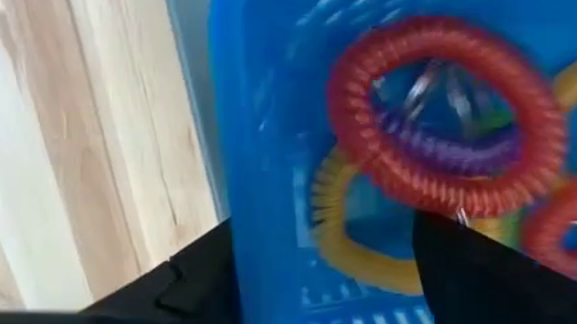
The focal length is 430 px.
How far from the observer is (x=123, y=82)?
259 millimetres

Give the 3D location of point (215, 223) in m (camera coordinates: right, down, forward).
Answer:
(-0.050, 0.041, 0.296)

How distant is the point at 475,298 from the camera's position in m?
0.08

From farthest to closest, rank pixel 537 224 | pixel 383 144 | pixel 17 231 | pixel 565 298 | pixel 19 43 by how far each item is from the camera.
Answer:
pixel 17 231, pixel 19 43, pixel 537 224, pixel 383 144, pixel 565 298

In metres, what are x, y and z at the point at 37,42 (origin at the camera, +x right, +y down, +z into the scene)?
(-0.143, -0.069, 0.246)

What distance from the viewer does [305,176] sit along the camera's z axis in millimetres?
123

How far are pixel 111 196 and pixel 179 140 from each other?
0.189 feet

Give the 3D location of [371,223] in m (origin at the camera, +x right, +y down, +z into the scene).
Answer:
(0.024, 0.018, 0.127)

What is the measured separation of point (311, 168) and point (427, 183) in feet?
0.11

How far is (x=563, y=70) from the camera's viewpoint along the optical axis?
122mm

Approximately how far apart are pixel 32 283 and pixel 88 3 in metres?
0.19

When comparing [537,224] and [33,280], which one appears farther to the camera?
[33,280]

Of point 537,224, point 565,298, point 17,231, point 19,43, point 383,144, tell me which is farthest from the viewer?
point 17,231

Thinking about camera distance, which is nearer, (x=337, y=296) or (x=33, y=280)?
(x=337, y=296)

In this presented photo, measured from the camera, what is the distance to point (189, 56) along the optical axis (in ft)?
0.85

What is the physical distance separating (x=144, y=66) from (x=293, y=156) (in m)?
0.17

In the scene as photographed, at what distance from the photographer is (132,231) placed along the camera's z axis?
28.9 centimetres

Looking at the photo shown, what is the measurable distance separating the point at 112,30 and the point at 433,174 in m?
0.21

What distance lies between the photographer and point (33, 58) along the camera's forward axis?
248 mm

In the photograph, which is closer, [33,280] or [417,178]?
[417,178]

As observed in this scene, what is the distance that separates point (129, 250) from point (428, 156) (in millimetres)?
242

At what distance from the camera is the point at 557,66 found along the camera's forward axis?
121mm

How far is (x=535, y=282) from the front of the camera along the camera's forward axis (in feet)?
0.22
